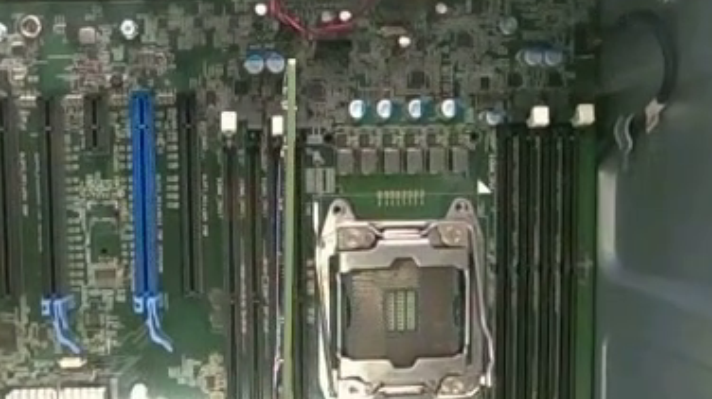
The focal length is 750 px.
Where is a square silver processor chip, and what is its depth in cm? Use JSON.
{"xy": [402, 320], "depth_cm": 34.2}
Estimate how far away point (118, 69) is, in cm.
33.3
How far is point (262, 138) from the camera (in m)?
0.33
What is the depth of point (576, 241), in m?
0.34
